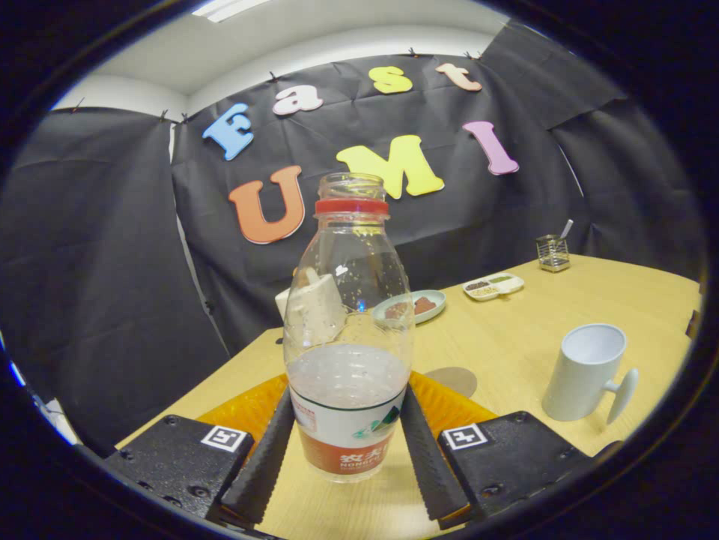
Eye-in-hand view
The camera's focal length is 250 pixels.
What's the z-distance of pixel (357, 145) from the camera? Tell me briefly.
Maybe 82.9 cm.
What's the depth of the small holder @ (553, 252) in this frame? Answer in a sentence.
The depth is 54.8 cm.
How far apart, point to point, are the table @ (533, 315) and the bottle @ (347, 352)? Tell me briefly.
Just about 45.4 cm.
